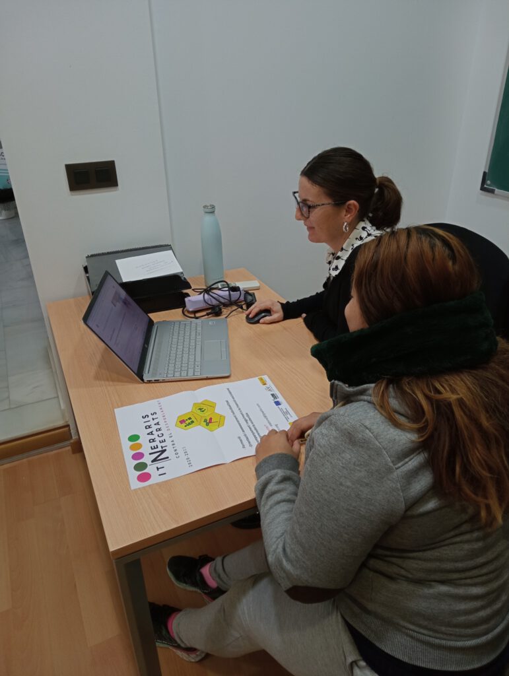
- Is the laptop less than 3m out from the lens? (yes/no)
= yes
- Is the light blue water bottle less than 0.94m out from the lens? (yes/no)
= no
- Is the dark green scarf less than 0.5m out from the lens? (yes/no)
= no
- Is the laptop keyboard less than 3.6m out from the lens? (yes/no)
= yes
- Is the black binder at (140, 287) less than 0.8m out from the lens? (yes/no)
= no
